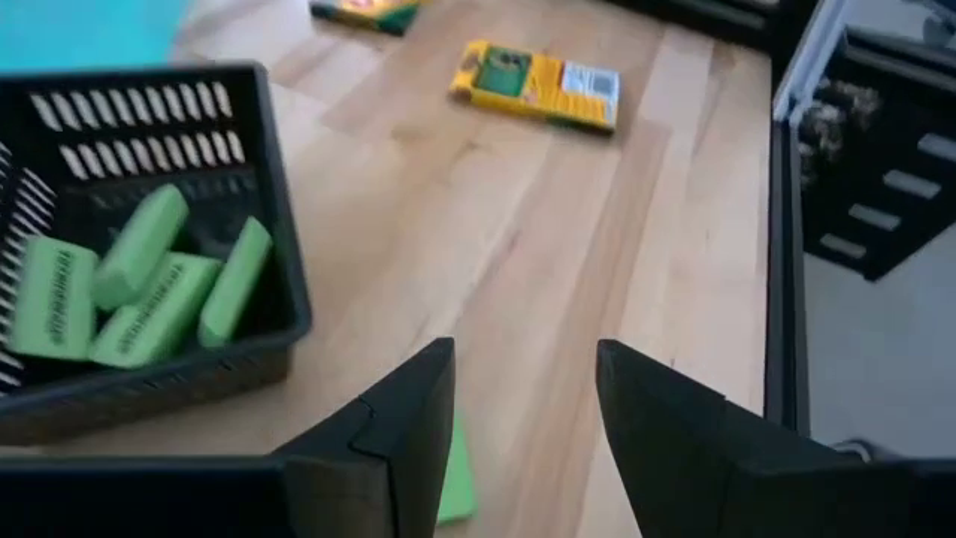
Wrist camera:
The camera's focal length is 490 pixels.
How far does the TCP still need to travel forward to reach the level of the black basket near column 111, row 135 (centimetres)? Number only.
13.1
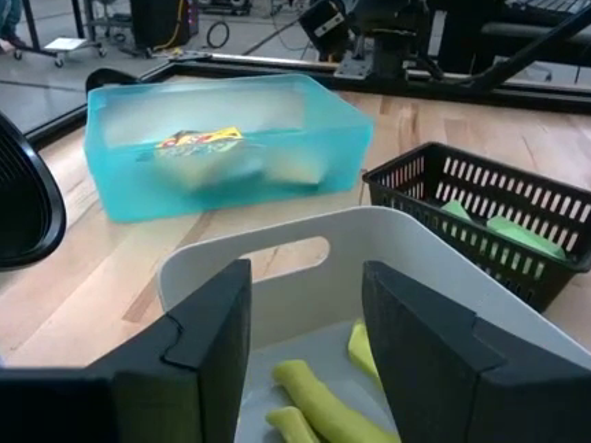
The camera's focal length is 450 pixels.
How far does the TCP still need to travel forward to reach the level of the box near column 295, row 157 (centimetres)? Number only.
32.7
